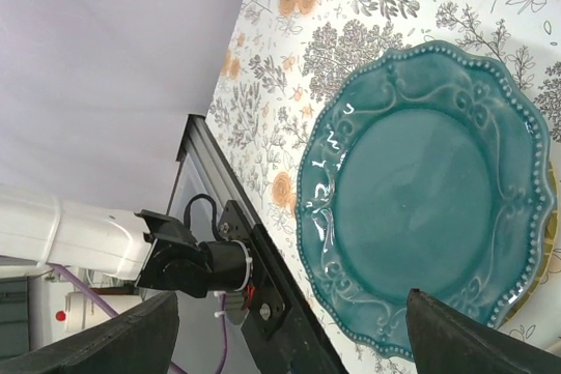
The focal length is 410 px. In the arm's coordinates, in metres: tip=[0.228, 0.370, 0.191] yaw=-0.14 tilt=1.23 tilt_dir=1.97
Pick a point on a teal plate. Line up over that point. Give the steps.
Teal plate: pixel (425, 191)
Spot straight below the gripper: (485, 292)
Error right in the picture ≈ -0.043 m
Error up in the picture ≈ 0.064 m
Picture right, in the arm's axes = (cos(yaw), sin(yaw)) = (cos(-0.14), sin(-0.14)) = (0.990, -0.140)
Picture up, in the arm's axes = (-sin(yaw), cos(yaw)) = (0.140, 0.990)
Move = error right × picture right + error up × picture up = -0.043 × (0.990, -0.140) + 0.064 × (0.140, 0.990) = (-0.034, 0.069) m
New position = tip + move = (0.228, 0.370) + (-0.034, 0.069) = (0.194, 0.439) m
Distance to move = √((-0.034)² + 0.069²) = 0.077 m
Lined up before moving (within 0.02 m)? 0.077 ≥ 0.02, so no
